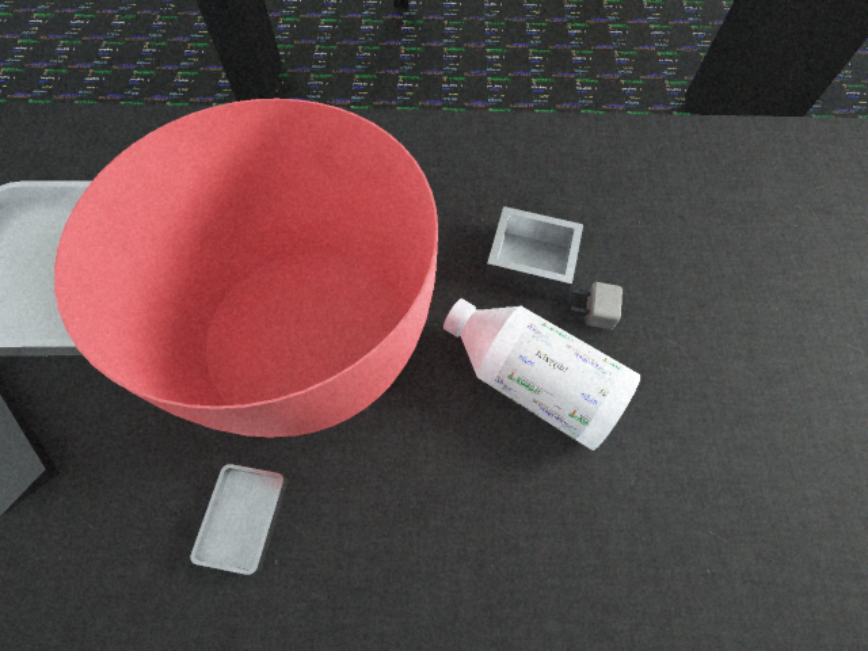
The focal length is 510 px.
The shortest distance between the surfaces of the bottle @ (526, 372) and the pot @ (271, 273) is 2.2 centimeters.
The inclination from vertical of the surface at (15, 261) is 90°.
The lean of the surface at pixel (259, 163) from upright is 6°.
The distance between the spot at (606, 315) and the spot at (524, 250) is 10.4 centimeters.
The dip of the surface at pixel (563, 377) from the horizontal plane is 22°.
